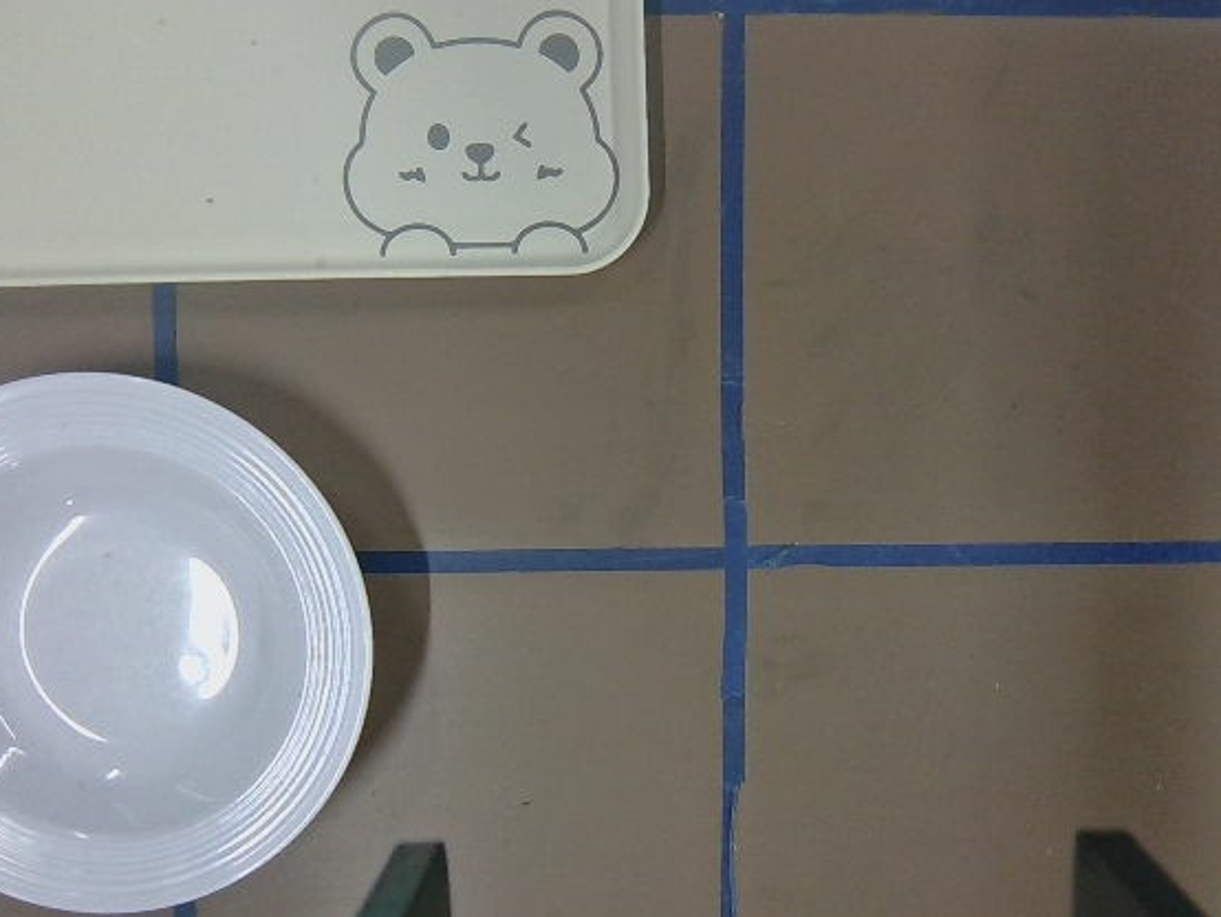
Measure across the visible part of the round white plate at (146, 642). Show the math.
Physical span ≈ 22.2 cm
Opposite edges: (171, 386), (171, 907)
Span in pixels = 907 − 386 = 521 px
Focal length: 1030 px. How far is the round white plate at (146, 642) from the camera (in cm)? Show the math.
Depth = focal length × physical span ÷ span in pixels = 1030 × 22.2 ÷ 521 = 43.9 cm
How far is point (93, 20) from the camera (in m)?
0.428
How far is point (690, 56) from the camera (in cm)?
44.0
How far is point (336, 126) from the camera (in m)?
0.436
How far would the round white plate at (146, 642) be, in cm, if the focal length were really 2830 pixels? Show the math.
Depth = focal length × physical span ÷ span in pixels = 2830 × 22.2 ÷ 521 = 120.6 cm
